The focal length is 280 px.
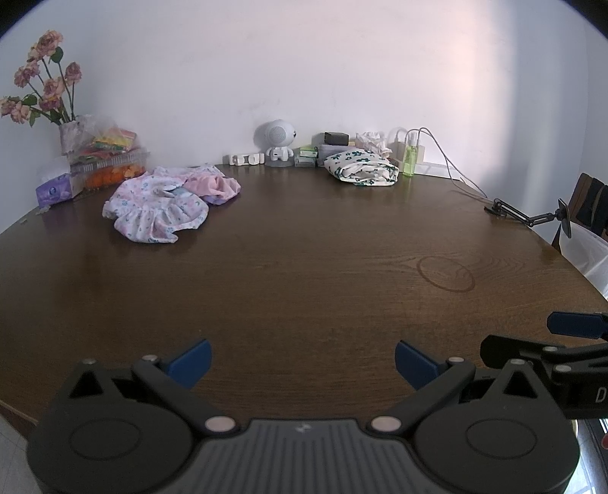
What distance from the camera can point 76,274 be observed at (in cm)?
26.6

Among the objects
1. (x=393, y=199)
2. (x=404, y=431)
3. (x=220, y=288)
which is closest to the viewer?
(x=404, y=431)

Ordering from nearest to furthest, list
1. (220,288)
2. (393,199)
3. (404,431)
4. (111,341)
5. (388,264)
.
(404,431), (111,341), (220,288), (388,264), (393,199)

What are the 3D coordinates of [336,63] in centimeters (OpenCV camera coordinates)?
(9.1, -58.1, 62.2)

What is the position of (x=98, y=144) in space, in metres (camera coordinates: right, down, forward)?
(-0.664, -0.416, 0.667)

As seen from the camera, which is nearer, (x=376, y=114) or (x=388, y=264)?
(x=388, y=264)

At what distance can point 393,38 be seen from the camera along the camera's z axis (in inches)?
21.48

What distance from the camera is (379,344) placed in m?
0.20

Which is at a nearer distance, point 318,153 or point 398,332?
point 398,332

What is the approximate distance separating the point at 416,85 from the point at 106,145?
0.96 metres

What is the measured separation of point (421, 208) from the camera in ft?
1.48

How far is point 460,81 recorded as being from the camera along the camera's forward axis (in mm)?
571

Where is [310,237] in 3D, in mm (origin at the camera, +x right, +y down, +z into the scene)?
(9, -44, 342)

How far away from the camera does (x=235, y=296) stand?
24.7 centimetres

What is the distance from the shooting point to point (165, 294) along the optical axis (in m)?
0.24

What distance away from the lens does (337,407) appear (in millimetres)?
159

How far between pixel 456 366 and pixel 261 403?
0.392 feet

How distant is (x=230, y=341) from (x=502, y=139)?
0.91m

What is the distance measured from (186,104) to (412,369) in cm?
95.6

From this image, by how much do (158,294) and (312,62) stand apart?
73.9 cm

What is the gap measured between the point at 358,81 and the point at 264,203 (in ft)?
1.68

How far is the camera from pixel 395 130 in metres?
0.70

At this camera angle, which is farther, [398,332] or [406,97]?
[406,97]
